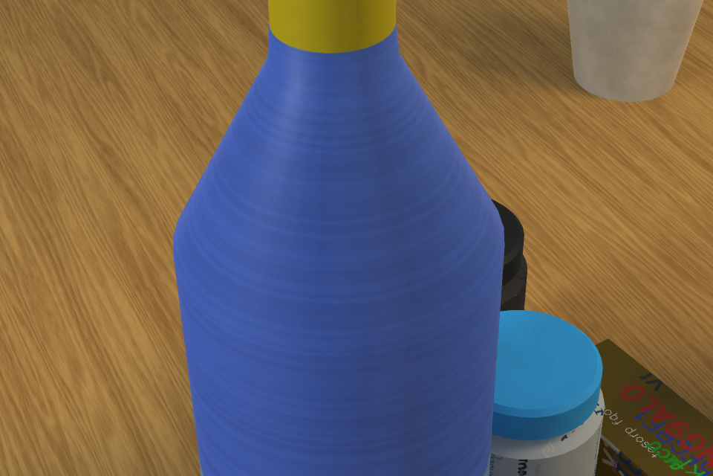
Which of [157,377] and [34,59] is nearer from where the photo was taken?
[157,377]

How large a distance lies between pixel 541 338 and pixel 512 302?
0.074 meters

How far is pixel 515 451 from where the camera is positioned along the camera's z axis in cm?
45.3

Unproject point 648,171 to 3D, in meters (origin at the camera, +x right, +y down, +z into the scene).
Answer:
(0.173, -0.039, 0.774)

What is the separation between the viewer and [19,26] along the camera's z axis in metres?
0.928

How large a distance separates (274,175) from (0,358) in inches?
15.16

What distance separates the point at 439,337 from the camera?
0.323 m

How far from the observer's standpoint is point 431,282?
0.317m

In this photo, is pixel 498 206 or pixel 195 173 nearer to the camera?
pixel 498 206

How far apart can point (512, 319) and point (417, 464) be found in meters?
0.143

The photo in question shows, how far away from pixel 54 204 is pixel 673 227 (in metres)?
0.353

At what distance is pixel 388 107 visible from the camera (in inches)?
12.13

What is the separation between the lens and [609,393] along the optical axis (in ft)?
1.884

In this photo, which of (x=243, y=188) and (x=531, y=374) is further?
(x=531, y=374)

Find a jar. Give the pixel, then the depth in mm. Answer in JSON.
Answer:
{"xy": [545, 398], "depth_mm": 447}

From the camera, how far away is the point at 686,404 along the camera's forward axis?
1.865 ft

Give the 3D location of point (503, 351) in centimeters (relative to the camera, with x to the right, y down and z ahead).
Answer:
(5.3, 4.0, 46.6)

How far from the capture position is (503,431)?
17.68 inches
